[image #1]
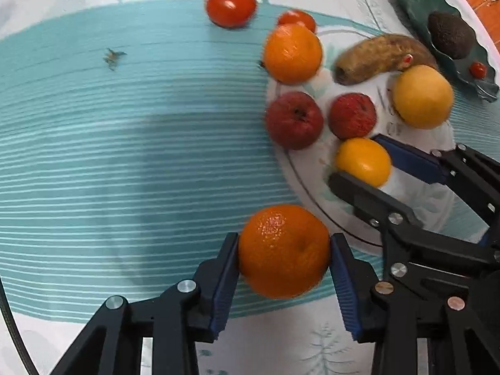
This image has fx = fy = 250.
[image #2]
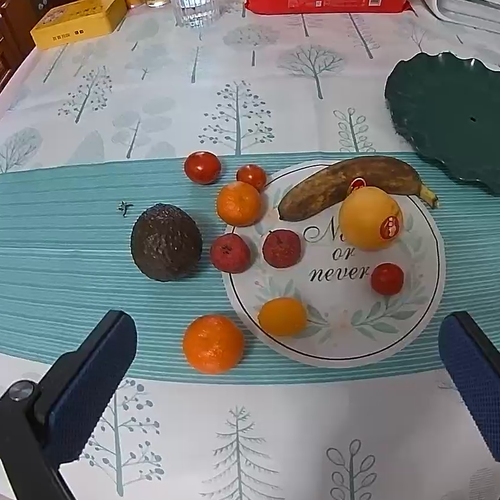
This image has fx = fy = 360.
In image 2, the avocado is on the left.
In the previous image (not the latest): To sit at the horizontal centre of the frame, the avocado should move left.
